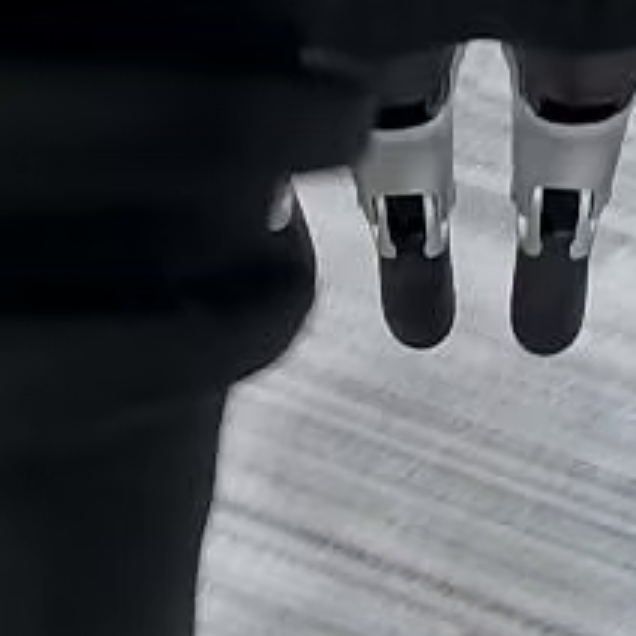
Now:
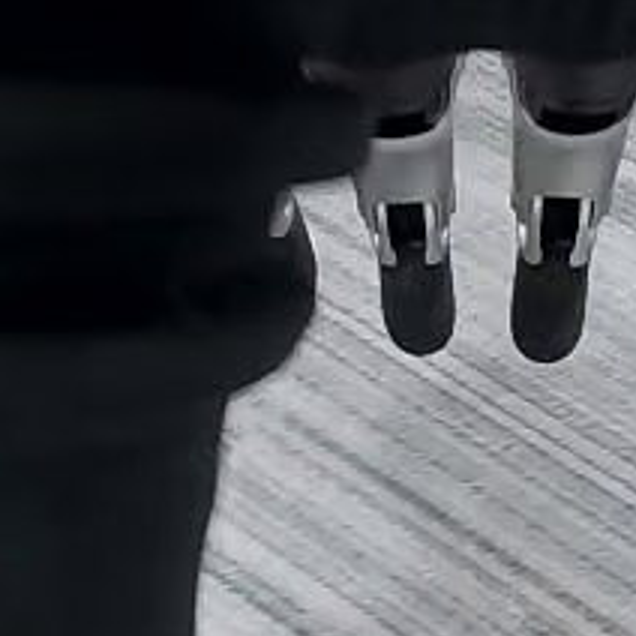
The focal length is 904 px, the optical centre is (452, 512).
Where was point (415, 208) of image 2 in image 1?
on the gripper
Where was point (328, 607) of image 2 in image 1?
out of view
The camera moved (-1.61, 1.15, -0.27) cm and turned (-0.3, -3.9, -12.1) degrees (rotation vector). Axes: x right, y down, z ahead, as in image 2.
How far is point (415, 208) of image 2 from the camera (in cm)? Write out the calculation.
Match in image 1: it moves with the camera, so can't triangulate
Depth by eye ≈ 15.6 cm
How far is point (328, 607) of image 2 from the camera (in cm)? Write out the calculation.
Match in image 1: out of view, so can't triangulate
Depth by eye ≈ 57.9 cm
